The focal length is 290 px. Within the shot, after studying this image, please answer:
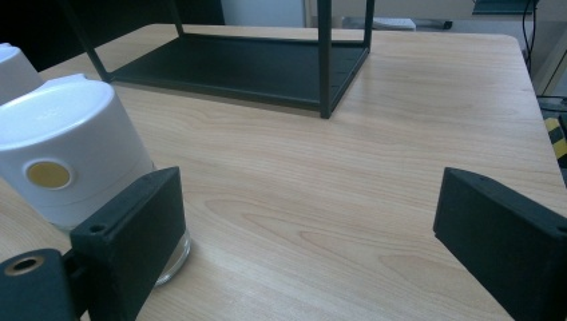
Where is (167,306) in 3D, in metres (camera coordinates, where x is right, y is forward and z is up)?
(-0.078, 0.196, -0.099)

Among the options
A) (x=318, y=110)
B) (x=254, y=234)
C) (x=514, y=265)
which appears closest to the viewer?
(x=514, y=265)

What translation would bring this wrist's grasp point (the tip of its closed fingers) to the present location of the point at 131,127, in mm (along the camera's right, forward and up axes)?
(-89, 40, 24)

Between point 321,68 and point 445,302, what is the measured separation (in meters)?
0.232

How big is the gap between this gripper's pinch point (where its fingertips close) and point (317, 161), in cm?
17.9

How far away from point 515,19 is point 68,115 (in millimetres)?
1617

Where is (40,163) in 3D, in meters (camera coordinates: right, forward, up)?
(-0.099, 0.117, -0.001)

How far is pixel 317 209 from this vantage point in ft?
0.800

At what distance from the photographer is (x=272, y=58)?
466 mm

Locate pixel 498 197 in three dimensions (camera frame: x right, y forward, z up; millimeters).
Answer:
(54, 73, -9)

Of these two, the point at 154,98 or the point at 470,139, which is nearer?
the point at 470,139

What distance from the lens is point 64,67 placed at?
22.70 inches

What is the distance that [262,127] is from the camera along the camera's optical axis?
1.131 feet

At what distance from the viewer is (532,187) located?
23.5cm

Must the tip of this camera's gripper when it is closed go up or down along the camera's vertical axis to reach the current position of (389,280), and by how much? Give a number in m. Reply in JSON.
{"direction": "down", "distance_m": 0.072}

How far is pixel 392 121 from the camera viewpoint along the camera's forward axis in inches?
12.87

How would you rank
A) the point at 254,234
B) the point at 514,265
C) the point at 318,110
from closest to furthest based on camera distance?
the point at 514,265 → the point at 254,234 → the point at 318,110

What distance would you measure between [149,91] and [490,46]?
0.525 meters

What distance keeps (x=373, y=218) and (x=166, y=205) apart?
0.611ft

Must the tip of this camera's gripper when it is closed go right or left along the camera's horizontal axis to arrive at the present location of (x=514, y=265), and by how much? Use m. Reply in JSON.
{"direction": "right", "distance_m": 0.046}

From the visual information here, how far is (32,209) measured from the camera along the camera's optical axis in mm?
300

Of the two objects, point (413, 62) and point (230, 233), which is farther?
point (413, 62)

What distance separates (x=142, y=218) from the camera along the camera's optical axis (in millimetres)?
68

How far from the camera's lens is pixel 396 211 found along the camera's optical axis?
23.2 cm

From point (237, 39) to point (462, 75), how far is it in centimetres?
38.2

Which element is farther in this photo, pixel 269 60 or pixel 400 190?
pixel 269 60

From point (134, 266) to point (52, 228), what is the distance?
0.942 ft
